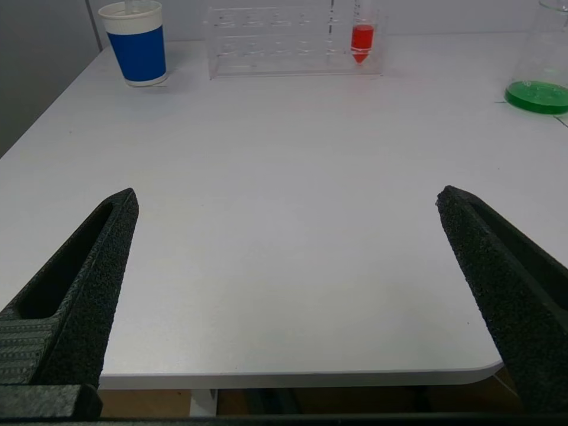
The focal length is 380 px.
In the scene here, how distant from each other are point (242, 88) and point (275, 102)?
0.06m

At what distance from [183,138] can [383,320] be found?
28.3 centimetres

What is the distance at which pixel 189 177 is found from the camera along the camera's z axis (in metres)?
0.36

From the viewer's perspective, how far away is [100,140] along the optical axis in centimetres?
41.2

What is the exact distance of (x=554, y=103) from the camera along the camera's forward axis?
439 millimetres

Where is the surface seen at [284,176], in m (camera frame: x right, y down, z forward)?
(0.000, -0.035, 0.361)

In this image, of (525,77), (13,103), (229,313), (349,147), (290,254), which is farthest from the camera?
(13,103)

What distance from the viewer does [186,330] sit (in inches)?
9.45

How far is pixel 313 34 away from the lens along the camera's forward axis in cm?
57.2

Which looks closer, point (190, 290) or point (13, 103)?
point (190, 290)

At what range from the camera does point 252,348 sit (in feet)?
0.76

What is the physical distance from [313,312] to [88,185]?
24.5 cm

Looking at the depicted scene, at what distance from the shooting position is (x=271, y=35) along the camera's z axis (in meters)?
0.56

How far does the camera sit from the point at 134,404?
0.764 ft

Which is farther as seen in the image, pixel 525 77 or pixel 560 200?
pixel 525 77

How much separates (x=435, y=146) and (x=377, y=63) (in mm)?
201

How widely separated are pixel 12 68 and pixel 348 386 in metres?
0.92

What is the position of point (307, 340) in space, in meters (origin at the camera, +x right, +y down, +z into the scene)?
(0.014, 0.078, 0.236)

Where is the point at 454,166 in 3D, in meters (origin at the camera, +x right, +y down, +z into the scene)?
(0.161, -0.044, 0.371)

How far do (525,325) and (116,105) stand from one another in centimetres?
50.6

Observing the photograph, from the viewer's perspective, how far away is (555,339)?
7.4cm

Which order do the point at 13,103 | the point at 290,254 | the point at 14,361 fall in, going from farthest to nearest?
the point at 13,103 → the point at 290,254 → the point at 14,361
